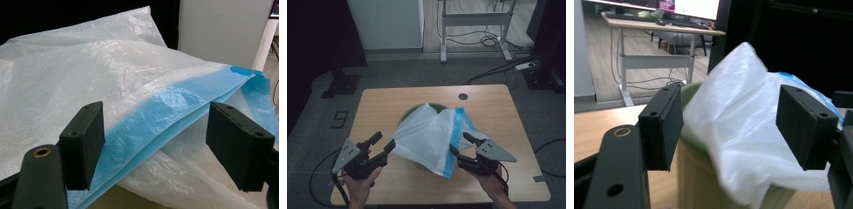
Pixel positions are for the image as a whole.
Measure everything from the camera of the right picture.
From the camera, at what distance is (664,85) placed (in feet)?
7.42

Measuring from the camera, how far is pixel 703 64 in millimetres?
3276

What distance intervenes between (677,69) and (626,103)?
122.3 centimetres

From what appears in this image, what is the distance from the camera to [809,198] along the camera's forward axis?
0.38 m

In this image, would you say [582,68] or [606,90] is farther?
[606,90]

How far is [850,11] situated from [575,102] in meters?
2.12

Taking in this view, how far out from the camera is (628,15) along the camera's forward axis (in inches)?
64.19

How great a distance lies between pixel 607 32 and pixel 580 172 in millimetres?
5022

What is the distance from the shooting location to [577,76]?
61.28 inches

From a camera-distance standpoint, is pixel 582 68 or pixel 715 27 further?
pixel 715 27

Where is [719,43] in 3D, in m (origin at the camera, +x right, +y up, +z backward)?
(0.065, 0.660, -2.058)

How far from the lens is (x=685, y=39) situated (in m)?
3.09

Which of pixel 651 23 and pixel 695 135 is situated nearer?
pixel 695 135

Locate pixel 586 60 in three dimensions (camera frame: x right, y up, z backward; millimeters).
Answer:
(-1018, 354, -1544)

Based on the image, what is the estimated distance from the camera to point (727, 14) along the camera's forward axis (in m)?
1.81

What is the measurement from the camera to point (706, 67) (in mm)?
3167

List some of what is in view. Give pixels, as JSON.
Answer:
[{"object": "bag", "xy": [740, 108]}]

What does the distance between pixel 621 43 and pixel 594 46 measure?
188.0 centimetres
